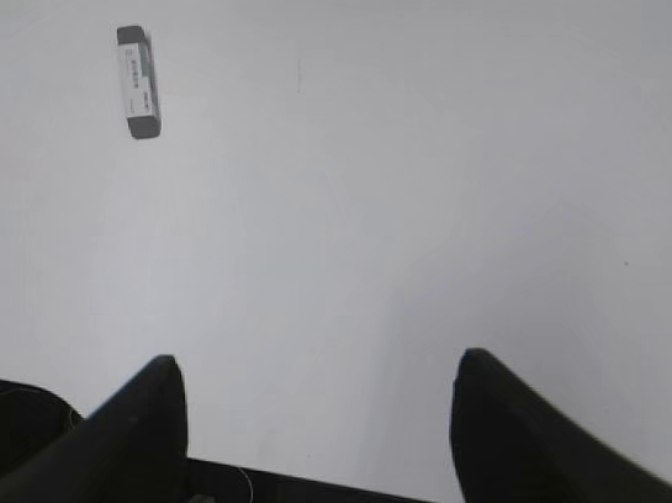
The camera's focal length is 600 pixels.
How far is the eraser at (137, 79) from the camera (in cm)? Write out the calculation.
Actual size: about 6.3 cm
Opposite edges: (131, 27), (145, 137)
Apparent size = sqrt((145 - 131)^2 + (137 - 27)^2) = 111 px
Depth = focal length * actual size / apparent size = 600 * 6.3 / 111 = 34.1 cm
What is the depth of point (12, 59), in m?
0.354
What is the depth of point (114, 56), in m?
0.356
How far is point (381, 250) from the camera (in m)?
0.351
